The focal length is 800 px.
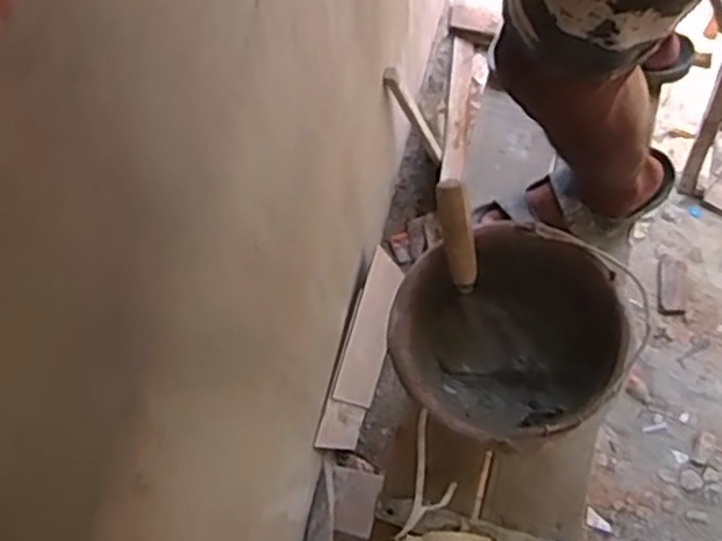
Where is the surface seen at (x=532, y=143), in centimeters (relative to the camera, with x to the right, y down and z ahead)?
(23.3, -17.3, 108.3)

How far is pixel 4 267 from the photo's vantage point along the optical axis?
25.48 inches

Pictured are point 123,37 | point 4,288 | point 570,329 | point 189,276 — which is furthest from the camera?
point 189,276

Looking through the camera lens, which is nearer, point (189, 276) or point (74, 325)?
point (74, 325)

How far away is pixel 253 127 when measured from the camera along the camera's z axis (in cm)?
119.6

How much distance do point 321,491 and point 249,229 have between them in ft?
5.642

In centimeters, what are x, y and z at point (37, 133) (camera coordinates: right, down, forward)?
(-26.0, -11.0, 64.9)

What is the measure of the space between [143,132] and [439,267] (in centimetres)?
35.6

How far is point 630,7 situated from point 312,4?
939mm

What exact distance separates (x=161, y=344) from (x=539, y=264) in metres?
0.489

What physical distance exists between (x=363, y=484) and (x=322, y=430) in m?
0.353

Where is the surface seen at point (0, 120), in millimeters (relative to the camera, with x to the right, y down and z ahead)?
(-266, -111, 597)

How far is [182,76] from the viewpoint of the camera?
0.908m

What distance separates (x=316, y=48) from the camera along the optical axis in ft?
4.855

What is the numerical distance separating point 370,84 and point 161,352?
4.096 feet

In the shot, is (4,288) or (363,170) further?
(363,170)

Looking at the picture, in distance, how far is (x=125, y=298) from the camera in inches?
35.24

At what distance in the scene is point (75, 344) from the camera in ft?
2.627

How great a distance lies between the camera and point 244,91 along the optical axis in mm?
1123

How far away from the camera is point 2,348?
26.27 inches

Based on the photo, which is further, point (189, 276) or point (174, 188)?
point (189, 276)

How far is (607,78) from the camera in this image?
1.971 feet

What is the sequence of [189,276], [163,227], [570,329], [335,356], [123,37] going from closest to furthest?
1. [123,37]
2. [570,329]
3. [163,227]
4. [189,276]
5. [335,356]
